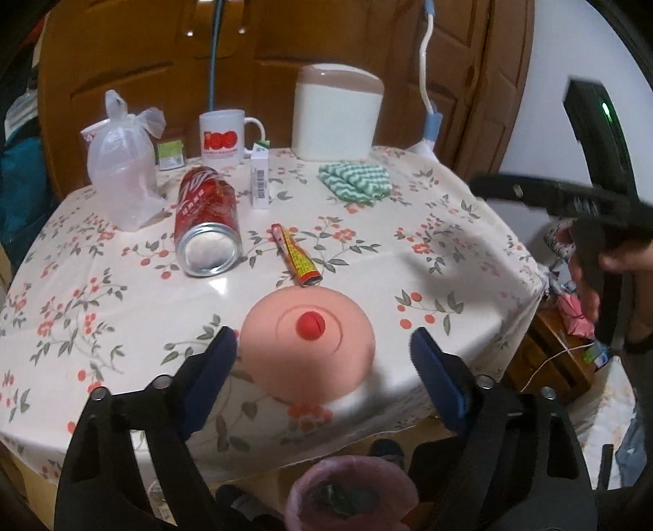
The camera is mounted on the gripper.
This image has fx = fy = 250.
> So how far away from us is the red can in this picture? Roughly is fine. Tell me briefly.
Close to 0.17 m.
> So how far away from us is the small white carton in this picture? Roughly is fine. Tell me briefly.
Close to 0.26 m.
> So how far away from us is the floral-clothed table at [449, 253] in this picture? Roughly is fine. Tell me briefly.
Close to 0.27 m.
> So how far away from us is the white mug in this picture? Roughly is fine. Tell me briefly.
Close to 0.35 m.
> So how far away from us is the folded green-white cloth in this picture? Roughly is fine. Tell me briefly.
Close to 0.33 m.
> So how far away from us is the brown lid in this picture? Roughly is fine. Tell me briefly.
Close to 0.33 m.
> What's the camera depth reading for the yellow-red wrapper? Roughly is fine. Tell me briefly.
About 0.21 m.
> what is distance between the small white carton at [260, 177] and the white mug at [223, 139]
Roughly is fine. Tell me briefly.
About 0.16 m.
